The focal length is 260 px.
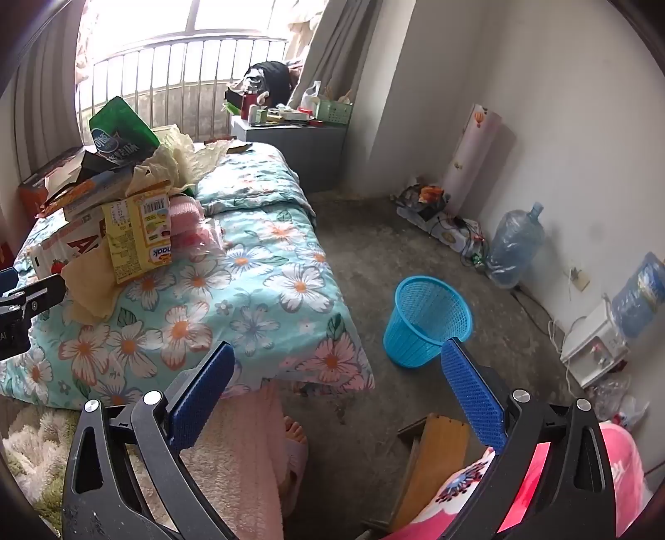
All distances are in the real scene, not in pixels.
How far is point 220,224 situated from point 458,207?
143.5cm

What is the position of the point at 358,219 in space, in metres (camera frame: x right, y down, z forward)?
(0.099, -0.289, 1.349)

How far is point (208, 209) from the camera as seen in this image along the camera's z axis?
1.133 feet

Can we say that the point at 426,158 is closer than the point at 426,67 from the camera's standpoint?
No

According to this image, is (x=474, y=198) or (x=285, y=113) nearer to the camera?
(x=285, y=113)

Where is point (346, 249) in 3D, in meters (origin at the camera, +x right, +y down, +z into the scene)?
(0.027, -0.112, 1.146)

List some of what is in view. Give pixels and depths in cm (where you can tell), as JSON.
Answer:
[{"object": "grey side table", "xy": [291, 141], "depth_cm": 113.7}, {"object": "white appliance", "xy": [594, 345]}, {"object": "wooden stool", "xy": [432, 453], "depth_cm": 43.6}, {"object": "blue mesh bin", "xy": [428, 320]}]

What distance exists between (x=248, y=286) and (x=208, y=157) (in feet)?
0.731

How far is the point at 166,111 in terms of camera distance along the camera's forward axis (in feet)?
4.960

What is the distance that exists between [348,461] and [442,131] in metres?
1.826

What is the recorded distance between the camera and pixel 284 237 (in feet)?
1.111

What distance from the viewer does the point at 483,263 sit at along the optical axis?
1264mm

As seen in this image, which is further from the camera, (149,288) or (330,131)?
(330,131)

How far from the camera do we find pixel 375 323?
35.04 inches

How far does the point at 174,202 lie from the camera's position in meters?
0.270

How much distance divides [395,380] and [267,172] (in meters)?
0.687

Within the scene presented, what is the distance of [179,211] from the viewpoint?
0.859 ft

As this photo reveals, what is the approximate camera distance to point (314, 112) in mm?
1197
